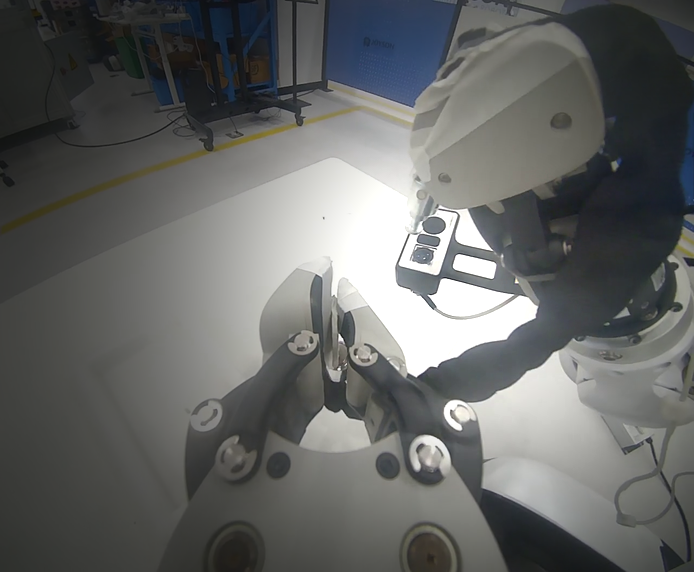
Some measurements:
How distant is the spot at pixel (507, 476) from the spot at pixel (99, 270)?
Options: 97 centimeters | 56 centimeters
97 centimeters

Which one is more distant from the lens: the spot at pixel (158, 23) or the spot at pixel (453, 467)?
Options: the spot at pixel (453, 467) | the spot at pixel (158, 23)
the spot at pixel (158, 23)

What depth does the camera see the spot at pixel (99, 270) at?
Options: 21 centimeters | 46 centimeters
46 centimeters

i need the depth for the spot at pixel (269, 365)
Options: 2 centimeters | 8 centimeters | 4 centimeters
8 centimeters

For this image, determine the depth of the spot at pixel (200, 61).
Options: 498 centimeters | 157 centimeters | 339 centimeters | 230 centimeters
230 centimeters

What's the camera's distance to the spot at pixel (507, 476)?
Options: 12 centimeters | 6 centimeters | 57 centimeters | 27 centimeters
57 centimeters

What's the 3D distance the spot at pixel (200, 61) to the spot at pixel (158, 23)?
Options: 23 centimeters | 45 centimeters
45 centimeters

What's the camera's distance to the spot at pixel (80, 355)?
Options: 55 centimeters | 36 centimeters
36 centimeters

